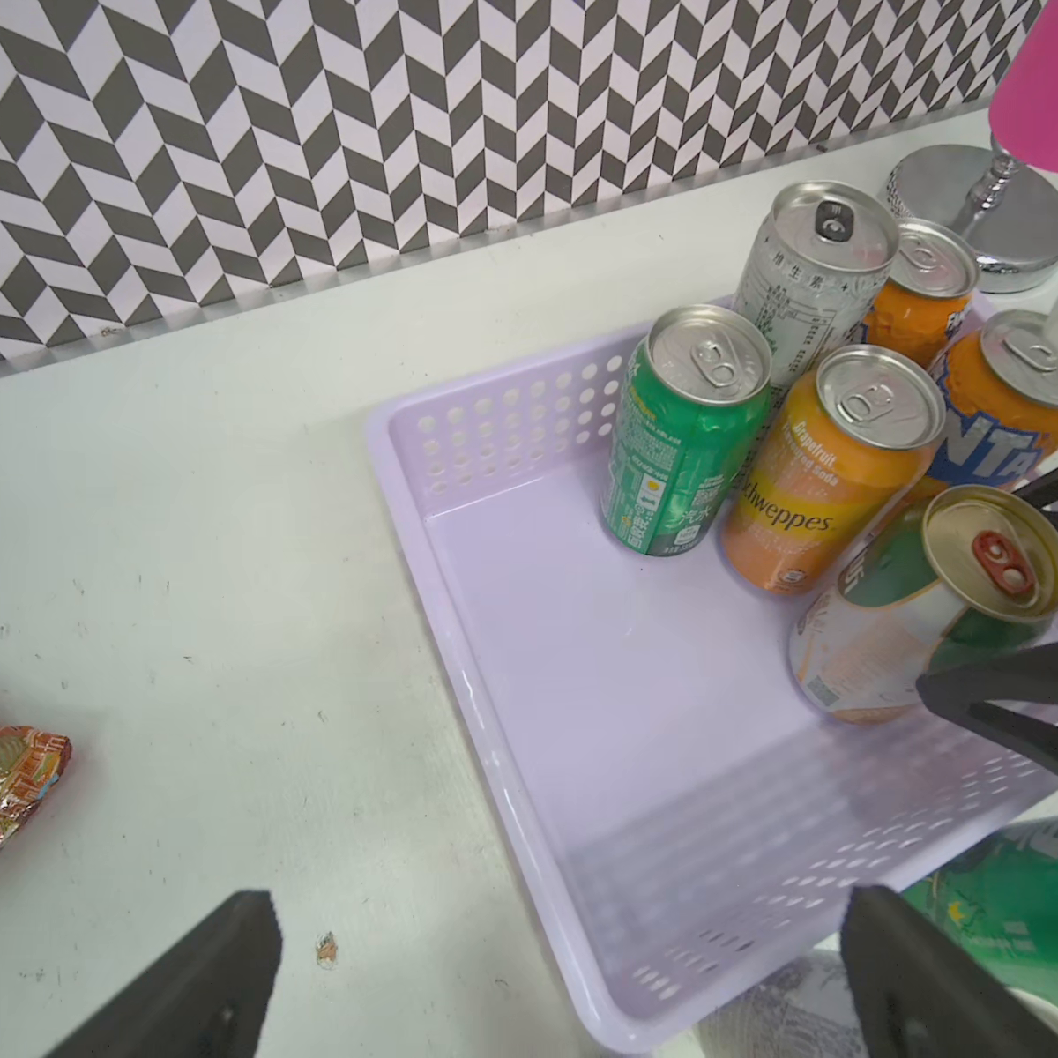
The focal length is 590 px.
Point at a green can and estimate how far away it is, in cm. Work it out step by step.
Location: (695, 402)
Opposite edges: (617, 414), (749, 447)
Size in the image = √((749 − 617)² + (447 − 414)²) = 136 px
Actual size ≈ 6.0 cm
Distance from the camera = focal length × actual size ÷ size in the image = 590 × 6.0 ÷ 136 = 26.0 cm
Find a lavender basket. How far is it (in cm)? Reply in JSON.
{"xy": [701, 813], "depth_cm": 28.5}
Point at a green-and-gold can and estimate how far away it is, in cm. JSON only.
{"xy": [953, 589], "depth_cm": 21.3}
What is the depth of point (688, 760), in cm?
29.5
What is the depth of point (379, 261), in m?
0.461
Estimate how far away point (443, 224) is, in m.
0.461
